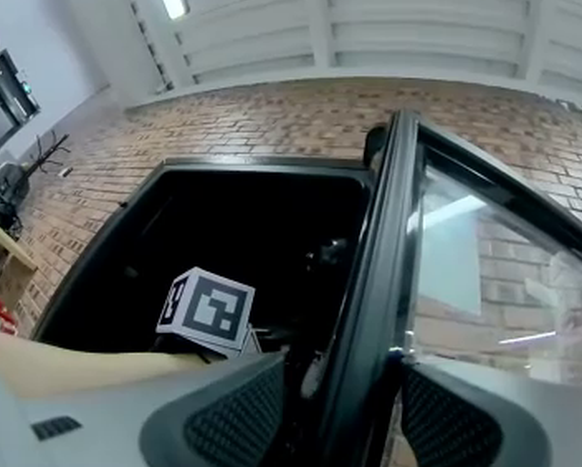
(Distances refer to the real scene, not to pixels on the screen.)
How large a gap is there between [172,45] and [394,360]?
298.9 centimetres

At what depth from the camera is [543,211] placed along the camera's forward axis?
0.572 feet

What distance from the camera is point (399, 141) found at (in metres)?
0.163

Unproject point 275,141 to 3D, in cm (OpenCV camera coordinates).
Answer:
(-7.6, -40.0, 106.3)

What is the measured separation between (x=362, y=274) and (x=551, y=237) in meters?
0.249

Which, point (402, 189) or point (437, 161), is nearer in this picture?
point (402, 189)

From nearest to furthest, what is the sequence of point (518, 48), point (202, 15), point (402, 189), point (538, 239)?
point (402, 189) < point (538, 239) < point (518, 48) < point (202, 15)

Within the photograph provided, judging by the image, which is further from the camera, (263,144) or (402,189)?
(263,144)

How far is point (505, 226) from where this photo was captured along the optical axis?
17.5 cm

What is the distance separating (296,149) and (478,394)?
3.277 ft

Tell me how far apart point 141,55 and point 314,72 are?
1977mm

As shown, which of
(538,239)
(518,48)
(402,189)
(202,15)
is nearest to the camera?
(402,189)

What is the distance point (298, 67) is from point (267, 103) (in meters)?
0.674

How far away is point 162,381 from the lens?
0.249 ft

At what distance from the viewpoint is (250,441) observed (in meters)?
0.084

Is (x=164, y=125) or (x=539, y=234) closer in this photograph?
(x=539, y=234)

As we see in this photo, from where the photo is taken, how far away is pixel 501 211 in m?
0.183

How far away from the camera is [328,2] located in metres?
1.379

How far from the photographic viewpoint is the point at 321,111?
1.144 m

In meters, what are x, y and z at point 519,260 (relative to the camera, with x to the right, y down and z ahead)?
(0.199, 0.025, 0.162)

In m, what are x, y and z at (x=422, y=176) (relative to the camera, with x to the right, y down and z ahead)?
(0.099, -0.044, 0.170)

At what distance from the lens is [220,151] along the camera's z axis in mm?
1128

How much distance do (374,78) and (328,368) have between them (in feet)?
5.318
